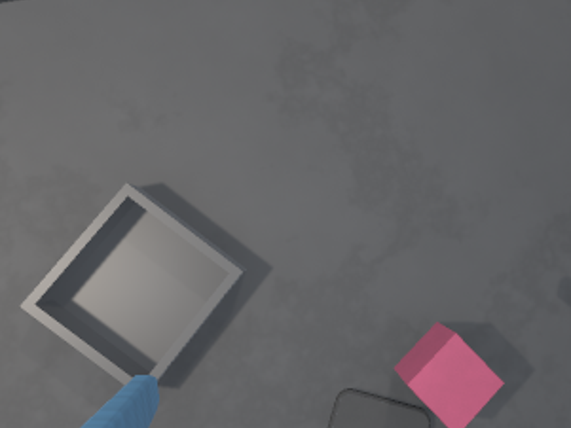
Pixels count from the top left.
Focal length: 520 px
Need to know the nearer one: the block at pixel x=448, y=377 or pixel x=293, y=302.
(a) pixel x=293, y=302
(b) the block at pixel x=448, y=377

b

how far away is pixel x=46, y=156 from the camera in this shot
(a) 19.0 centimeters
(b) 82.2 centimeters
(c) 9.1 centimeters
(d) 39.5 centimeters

d

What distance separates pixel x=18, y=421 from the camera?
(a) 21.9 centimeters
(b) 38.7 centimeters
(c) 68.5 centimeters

b

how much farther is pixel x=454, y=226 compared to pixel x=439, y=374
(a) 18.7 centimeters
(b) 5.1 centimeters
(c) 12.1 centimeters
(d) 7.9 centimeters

b

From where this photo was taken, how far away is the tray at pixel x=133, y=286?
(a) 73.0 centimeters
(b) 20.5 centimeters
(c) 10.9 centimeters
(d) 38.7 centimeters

d

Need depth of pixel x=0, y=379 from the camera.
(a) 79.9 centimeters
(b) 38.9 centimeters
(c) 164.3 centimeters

b

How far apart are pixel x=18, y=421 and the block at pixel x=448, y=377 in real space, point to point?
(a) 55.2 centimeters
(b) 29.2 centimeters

b

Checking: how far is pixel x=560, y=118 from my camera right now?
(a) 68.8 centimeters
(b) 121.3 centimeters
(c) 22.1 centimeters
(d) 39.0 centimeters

d

